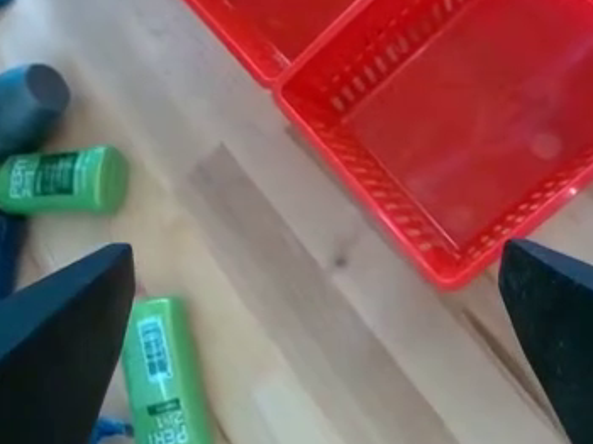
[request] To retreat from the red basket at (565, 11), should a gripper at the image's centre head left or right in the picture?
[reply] left
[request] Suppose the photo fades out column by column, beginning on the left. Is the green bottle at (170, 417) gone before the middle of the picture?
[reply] yes
